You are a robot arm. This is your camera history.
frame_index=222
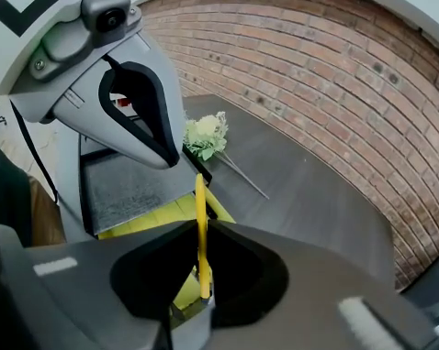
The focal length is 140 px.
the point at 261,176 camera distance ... 39.8 cm.
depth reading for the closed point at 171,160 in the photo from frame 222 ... 12.1 cm.
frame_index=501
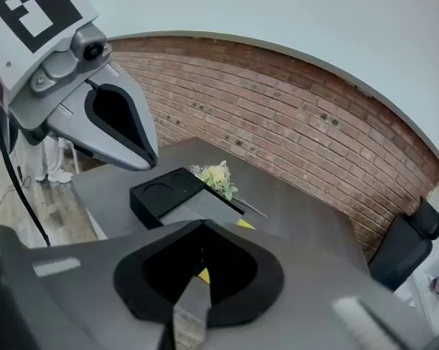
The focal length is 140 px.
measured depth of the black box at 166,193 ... 35.8 cm.
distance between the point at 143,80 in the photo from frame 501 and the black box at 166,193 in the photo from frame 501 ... 124.1 cm.
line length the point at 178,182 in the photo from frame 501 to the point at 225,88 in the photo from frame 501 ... 70.7 cm.
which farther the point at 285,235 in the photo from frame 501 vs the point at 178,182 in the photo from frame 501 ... The point at 285,235 in the photo from frame 501.
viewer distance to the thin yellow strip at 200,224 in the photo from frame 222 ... 11.6 cm.
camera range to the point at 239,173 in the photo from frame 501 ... 75.3 cm.
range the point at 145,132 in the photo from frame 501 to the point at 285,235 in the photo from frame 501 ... 56.1 cm.
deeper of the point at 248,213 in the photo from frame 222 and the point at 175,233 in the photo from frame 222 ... The point at 248,213 in the photo from frame 222.
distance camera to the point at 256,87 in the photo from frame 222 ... 60.2 cm.
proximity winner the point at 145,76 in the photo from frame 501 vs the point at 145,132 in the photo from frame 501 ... The point at 145,132 in the photo from frame 501.
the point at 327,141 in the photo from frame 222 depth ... 51.6 cm.
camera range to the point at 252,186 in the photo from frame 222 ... 36.6 cm.
